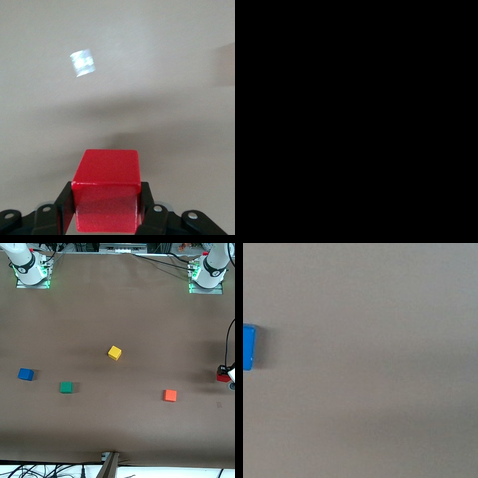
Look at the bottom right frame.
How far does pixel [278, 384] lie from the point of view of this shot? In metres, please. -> 0.544 m
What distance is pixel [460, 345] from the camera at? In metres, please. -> 0.582 m
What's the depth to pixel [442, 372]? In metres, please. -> 0.584 m
